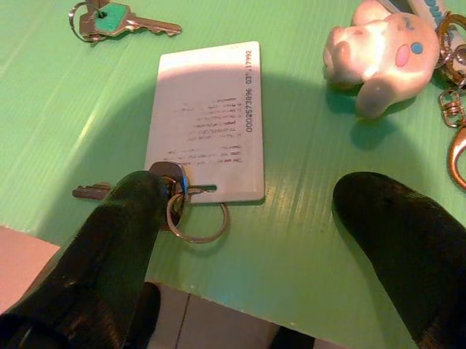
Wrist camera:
Ranking the objects by how close they appear to the image's bottom edge, closest first, does the white plush charm rank above the white key card at (207, 115)? no
If I put my fingers on the right side of the white plush charm, from the camera's view, are they between the white plush charm and the white key card at (207, 115)? no
If a scanner moves across this frame left to right, which of the white plush charm or the white key card at (207, 115) gets scanned earlier? the white key card
